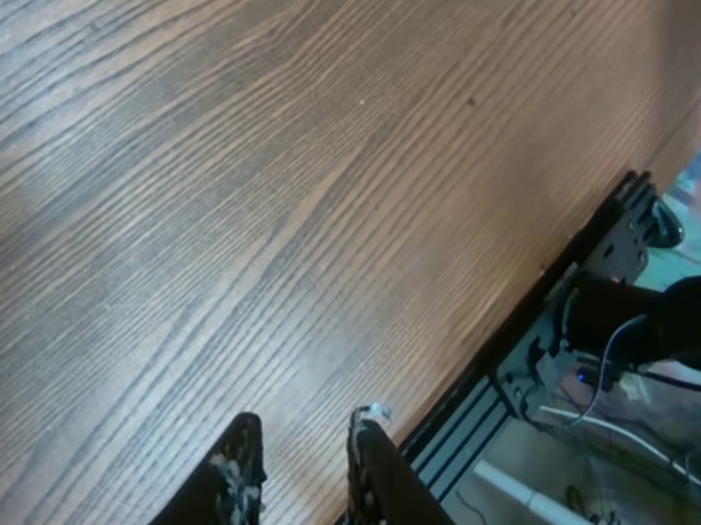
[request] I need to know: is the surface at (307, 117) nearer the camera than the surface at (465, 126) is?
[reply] Yes.
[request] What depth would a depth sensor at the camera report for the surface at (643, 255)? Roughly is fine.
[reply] 523 mm.
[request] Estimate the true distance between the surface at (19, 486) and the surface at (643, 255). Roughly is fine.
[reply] 514 mm.
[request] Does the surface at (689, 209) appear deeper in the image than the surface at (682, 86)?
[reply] Yes.
